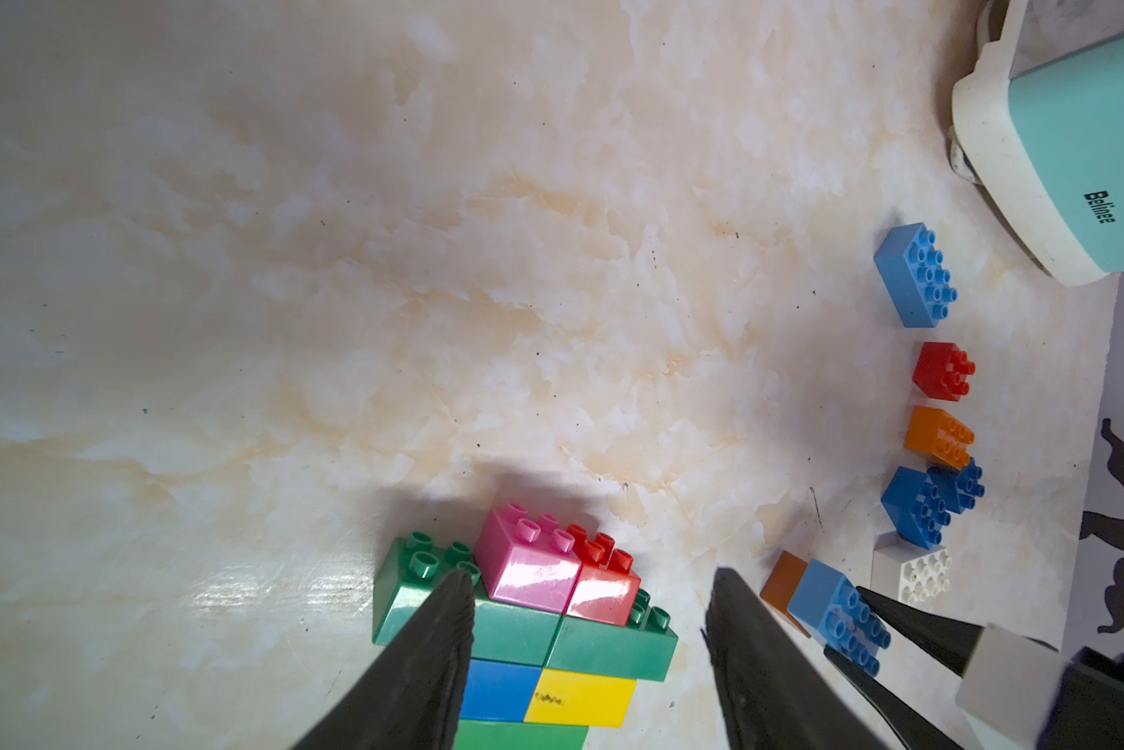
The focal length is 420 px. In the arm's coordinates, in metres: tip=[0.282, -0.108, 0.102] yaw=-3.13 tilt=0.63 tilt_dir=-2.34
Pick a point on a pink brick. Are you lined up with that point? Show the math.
Pink brick: pixel (533, 564)
Where the gripper would land if it went straight down: (488, 480)
Gap right in the picture ≈ 0.009 m
Gap up in the picture ≈ -0.022 m
Picture right, in the arm's axes = (cos(yaw), sin(yaw)) = (cos(-3.13), sin(-3.13)) = (-1.000, -0.012)
Picture up, in the arm's axes = (-sin(yaw), cos(yaw)) = (0.012, -1.000)
Move = gap right · picture right + gap up · picture up = 0.009 · (-1.000, -0.012) + (-0.022) · (0.012, -1.000) = (-0.009, 0.022) m
New position = tip + move = (0.282, -0.108) + (-0.009, 0.022) = (0.273, -0.086) m
Length of the move = √((-0.009)² + 0.022²) = 0.024 m
Lined up (within 0.02 m)? 0.024 ≥ 0.02, so no
